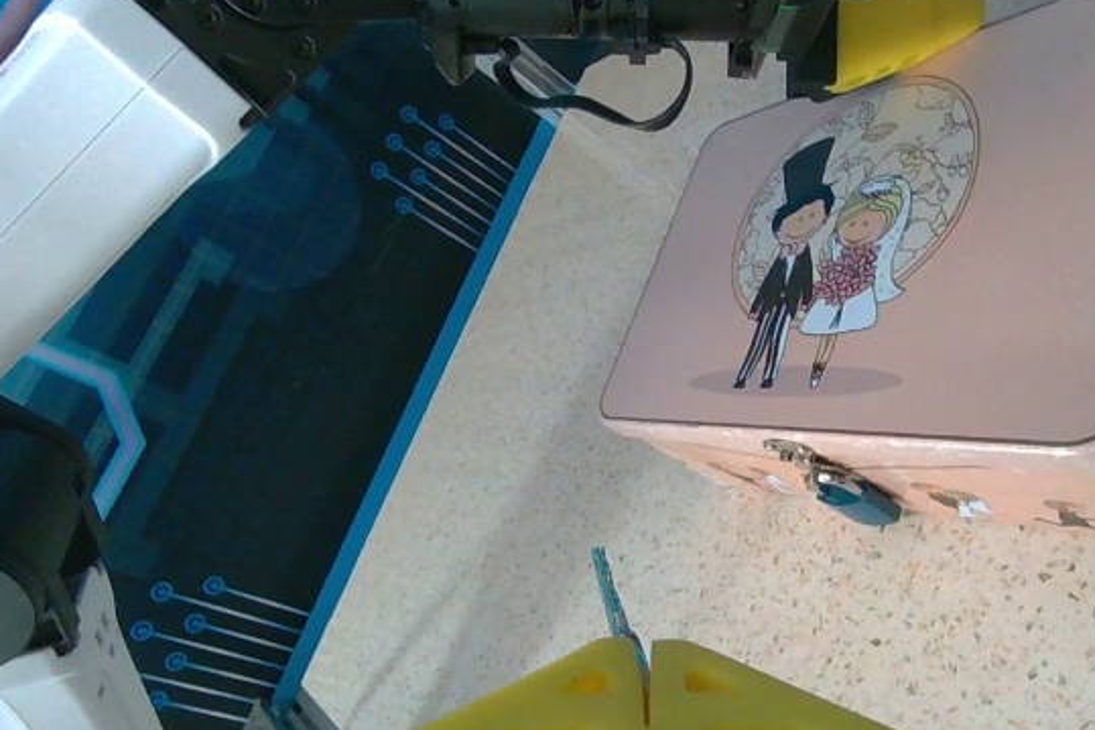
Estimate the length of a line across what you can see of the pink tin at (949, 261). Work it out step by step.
Actual size: about 18.9 cm
Edge pixels: (910, 508), (986, 28)
Apparent size = sqrt((986 - 910)^2 + (508 - 28)^2) = 486 px
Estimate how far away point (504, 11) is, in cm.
24.9
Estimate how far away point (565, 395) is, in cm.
60.0
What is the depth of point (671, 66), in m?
0.731
